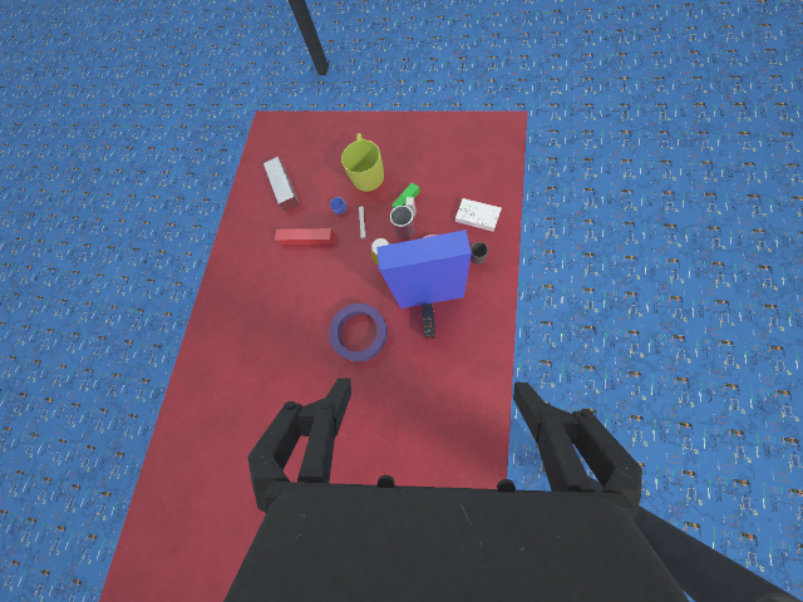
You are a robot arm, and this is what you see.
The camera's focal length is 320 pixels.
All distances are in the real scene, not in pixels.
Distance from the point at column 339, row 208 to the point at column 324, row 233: 7cm
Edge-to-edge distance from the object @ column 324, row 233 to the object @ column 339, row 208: 5cm
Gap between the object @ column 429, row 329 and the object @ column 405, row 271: 1cm
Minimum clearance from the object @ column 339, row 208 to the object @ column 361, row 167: 4cm
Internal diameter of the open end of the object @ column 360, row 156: 8cm
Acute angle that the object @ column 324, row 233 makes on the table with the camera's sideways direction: 3°
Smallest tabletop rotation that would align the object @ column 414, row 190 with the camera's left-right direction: 50°
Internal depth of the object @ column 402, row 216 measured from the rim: 5cm
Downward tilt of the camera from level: 72°
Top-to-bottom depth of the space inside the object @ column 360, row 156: 6cm
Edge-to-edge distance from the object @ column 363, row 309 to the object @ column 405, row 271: 4cm
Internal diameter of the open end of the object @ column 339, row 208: 3cm
